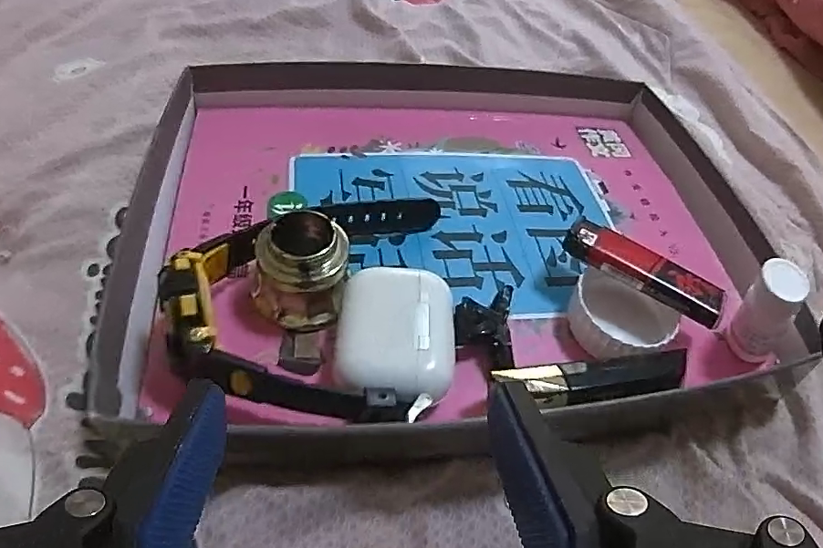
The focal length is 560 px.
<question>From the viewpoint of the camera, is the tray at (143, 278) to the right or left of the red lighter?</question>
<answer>left</answer>
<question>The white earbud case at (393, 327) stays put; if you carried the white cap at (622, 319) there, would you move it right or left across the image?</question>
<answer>left</answer>
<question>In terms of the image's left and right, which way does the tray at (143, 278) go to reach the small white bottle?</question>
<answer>right</answer>
